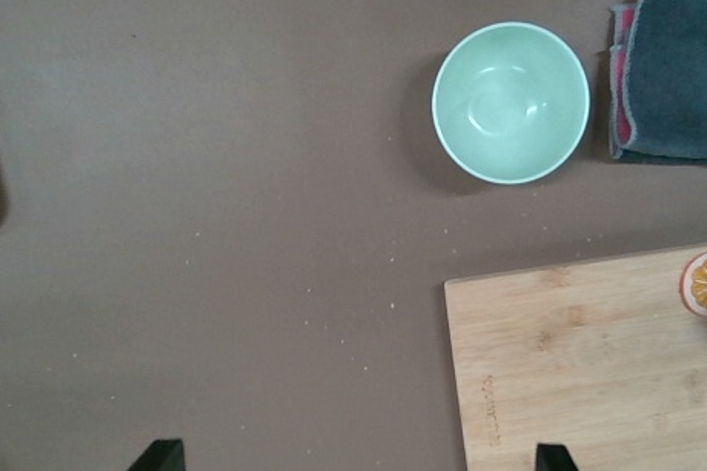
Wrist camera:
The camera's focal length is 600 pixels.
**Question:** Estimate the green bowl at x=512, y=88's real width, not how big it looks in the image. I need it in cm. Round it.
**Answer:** 12

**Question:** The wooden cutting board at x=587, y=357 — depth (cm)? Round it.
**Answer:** 52

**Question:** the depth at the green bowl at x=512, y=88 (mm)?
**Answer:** 479

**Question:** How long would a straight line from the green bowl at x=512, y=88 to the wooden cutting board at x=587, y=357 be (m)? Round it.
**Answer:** 0.24

